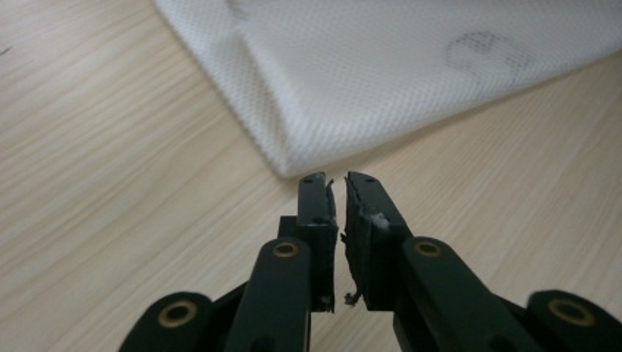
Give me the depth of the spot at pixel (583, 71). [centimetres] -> 22.1cm
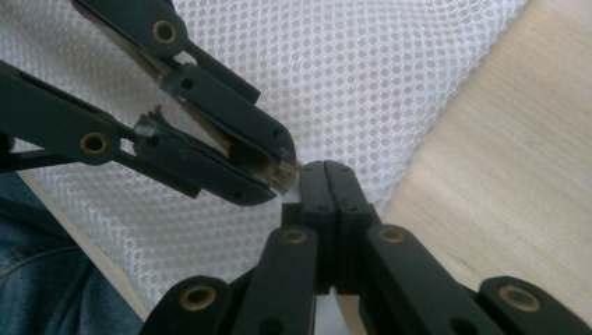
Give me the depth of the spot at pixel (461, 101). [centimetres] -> 11.1cm
